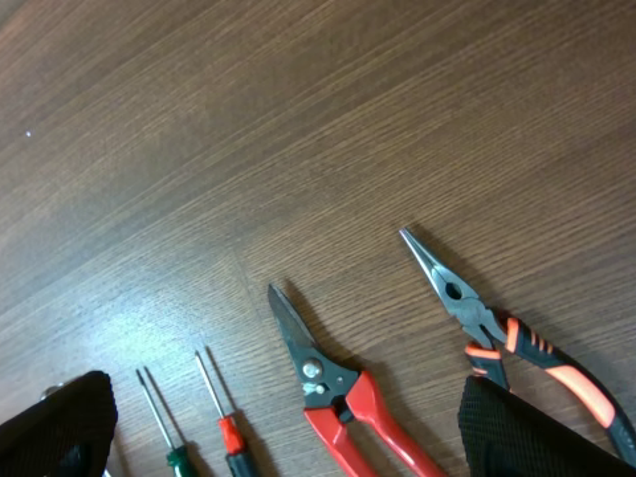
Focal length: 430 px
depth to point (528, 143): 25.0 cm
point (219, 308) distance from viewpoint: 30.3 cm
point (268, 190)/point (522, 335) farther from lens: point (268, 190)
